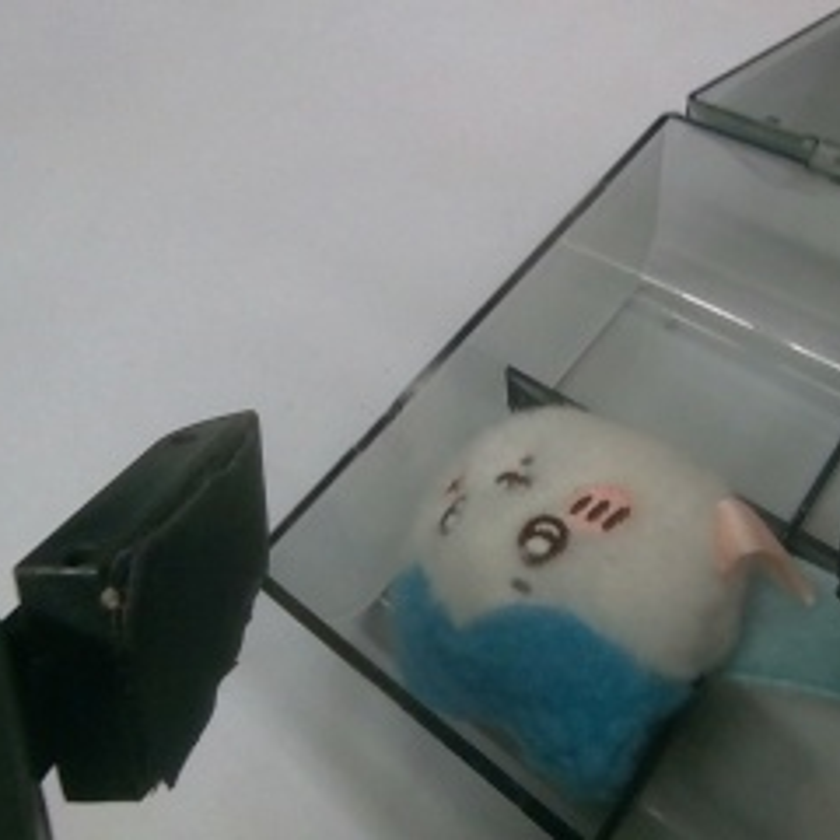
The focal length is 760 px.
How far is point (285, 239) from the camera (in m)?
0.216
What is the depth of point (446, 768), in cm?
13.7
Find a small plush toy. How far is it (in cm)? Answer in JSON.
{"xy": [589, 547], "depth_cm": 10.9}
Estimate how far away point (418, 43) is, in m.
0.260
